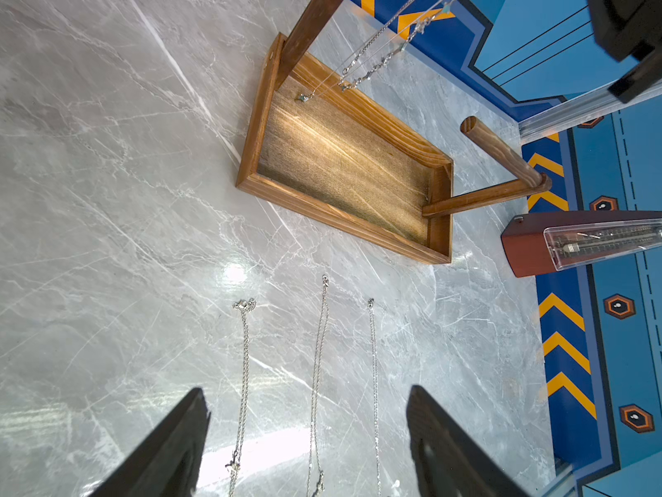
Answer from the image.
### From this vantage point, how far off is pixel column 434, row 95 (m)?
roughly 0.498m

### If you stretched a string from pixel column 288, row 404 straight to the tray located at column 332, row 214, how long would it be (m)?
roughly 0.182m

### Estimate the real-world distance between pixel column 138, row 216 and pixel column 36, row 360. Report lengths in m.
roughly 0.109m

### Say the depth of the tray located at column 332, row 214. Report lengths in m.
roughly 0.290m

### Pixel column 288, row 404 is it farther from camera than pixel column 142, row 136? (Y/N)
Y

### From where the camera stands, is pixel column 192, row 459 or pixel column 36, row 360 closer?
pixel column 192, row 459

